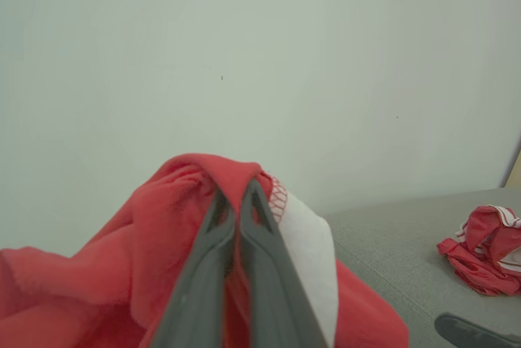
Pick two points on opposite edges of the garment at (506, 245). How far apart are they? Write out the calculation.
True size ≈ 13.1 cm
Opposite edges: (500, 293), (512, 211)
Size in pixels = √((512 − 500)² + (293 − 211)²) = 83 px
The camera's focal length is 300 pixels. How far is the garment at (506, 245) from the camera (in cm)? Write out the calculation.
Distance from the camera = focal length × true size ÷ size in pixels = 300 × 13.1 ÷ 83 = 47.3 cm
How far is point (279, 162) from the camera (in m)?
0.73
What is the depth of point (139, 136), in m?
0.57
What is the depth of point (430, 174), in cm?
101.1
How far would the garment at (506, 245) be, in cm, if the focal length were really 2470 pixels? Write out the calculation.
Distance from the camera = focal length × true size ÷ size in pixels = 2470 × 13.1 ÷ 83 = 389.8 cm
